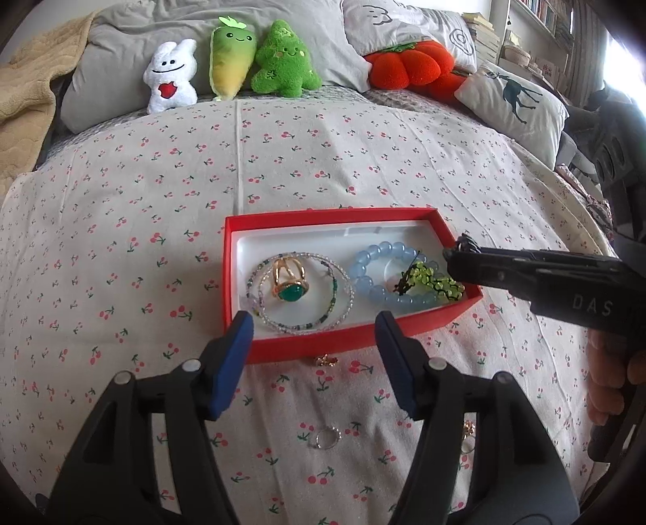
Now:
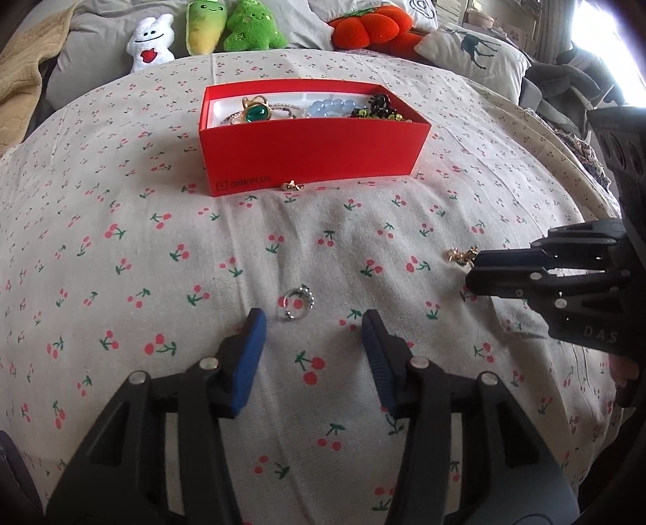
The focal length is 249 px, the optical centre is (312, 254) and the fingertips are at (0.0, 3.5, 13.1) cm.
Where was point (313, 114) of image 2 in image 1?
[358, 281]
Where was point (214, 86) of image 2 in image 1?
[237, 215]
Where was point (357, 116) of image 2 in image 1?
[407, 283]
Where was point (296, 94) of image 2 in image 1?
[337, 228]
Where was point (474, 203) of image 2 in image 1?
[499, 361]
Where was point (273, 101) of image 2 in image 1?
[309, 240]
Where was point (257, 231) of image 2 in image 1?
[289, 419]
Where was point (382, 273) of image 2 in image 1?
[395, 461]
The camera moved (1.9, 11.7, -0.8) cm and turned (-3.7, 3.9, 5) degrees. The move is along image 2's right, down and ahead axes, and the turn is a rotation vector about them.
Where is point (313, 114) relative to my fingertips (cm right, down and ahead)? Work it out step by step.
Match in image 1: (358, 281)
Lens distortion: too large to triangulate
Depth by eye ~ 17.7 cm
Right of the camera ~ 0.1 cm
Down from the camera ~ -11.2 cm
From the fingertips = (right, down, depth) - fingertips = (0.1, -11.2, 17.7) - (0.0, 3.5, 13.1) = (0.1, -14.7, 4.6) cm
Is that point where the fingertips would close? no
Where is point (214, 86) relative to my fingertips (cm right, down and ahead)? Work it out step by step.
Match in image 1: (237, 215)
Lens distortion: too large to triangulate
Depth by eye ~ 17.1 cm
Right of the camera ~ -8.7 cm
Down from the camera ~ -14.9 cm
From the fingertips = (right, down, depth) - fingertips = (-8.7, -14.9, 17.1) - (0.0, 3.5, 13.1) = (-8.7, -18.4, 4.0) cm
Is that point where the fingertips would close? no
